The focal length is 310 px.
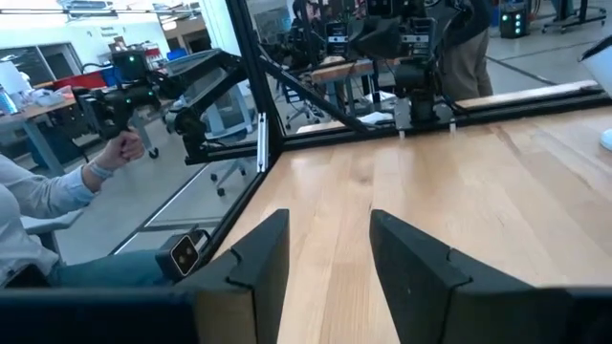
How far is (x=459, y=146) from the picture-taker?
59.5cm

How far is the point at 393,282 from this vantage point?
3.42 inches

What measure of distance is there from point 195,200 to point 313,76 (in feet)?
4.779

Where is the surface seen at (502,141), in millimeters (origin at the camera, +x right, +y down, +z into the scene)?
(367, -53, 574)

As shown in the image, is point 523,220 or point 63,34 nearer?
point 523,220

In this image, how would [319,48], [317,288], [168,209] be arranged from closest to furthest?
[317,288] < [319,48] < [168,209]

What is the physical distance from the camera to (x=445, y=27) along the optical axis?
0.703 metres

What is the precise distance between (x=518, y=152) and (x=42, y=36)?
18.138 feet

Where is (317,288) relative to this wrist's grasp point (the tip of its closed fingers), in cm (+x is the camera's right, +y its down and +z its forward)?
(0.5, 11.8, 25.1)

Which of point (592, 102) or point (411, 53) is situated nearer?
point (411, 53)

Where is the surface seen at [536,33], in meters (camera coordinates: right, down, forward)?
(3.892, -2.291, 5.164)

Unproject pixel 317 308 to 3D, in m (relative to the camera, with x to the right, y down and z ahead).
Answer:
(0.014, 0.148, 0.335)

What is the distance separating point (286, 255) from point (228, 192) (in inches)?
102.98

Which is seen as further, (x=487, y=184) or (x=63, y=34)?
(x=63, y=34)

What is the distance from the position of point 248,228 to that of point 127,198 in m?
3.025

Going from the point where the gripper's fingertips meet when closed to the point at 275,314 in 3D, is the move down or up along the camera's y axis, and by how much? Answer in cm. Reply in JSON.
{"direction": "down", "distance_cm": 1.9}

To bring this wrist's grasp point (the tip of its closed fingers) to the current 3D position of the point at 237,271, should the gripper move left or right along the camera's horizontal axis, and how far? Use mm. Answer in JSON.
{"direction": "left", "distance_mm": 24}

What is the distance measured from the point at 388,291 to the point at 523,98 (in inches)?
31.16

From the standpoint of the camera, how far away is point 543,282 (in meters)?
0.298

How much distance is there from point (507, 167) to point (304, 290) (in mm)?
376

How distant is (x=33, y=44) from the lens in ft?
13.190

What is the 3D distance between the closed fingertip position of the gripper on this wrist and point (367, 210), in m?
0.379

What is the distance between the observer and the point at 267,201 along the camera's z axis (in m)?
0.583

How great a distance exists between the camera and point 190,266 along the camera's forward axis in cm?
42.6

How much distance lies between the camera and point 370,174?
580 millimetres

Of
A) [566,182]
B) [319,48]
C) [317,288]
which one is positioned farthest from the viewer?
[319,48]

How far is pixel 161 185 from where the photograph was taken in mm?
3157
